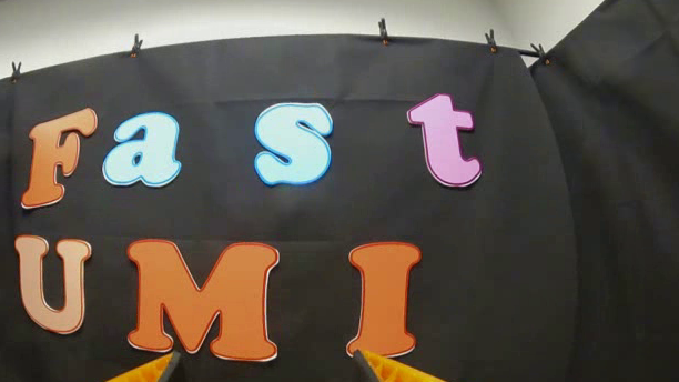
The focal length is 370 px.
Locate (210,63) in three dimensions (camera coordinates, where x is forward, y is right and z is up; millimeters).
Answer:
(871, -337, 399)

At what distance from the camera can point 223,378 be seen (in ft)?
2.18

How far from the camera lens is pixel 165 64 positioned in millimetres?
850

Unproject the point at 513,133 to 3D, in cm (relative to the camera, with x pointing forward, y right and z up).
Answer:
(96.1, 52.3, 18.9)

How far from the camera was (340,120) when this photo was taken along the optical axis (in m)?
0.87

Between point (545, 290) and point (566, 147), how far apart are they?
49.1cm

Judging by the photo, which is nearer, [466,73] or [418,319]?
[418,319]

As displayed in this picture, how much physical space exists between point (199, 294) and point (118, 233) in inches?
10.01

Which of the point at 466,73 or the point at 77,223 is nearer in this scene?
the point at 77,223

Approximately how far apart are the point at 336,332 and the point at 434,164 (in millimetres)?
502

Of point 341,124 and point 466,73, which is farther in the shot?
point 466,73

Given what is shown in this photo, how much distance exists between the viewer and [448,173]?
2.846ft

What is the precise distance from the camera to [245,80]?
869mm

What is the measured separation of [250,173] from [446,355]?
671 mm

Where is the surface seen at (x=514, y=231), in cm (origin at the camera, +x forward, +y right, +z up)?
(85.3, 46.4, -11.3)

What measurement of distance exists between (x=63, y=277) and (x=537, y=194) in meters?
1.27

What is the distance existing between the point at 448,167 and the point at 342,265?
38.5 cm

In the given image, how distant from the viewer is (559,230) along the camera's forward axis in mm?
865

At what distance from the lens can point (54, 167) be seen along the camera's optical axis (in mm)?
705

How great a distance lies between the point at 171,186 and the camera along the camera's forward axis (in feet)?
2.47

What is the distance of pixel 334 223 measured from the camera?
785 mm
